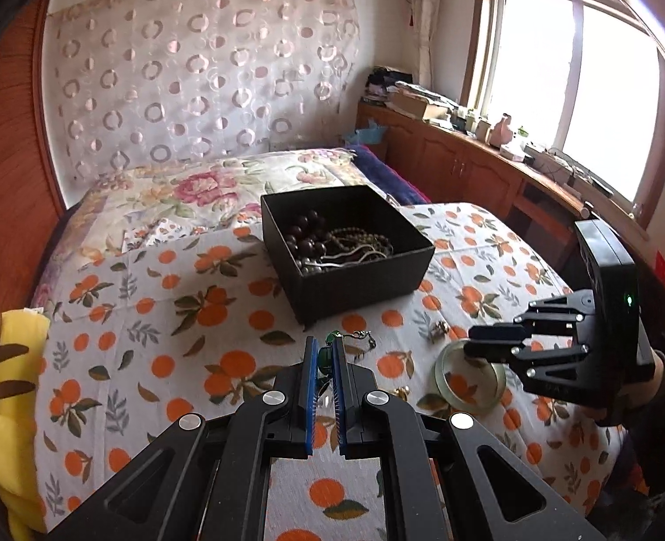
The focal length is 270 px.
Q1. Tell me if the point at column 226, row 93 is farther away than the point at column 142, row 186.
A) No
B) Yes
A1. B

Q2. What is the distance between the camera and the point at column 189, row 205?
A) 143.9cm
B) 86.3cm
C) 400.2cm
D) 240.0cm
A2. B

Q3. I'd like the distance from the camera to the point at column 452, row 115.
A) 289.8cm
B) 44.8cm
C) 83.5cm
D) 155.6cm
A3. D

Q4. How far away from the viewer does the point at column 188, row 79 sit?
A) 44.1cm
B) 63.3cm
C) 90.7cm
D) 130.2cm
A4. D

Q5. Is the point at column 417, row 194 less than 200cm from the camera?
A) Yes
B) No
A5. A

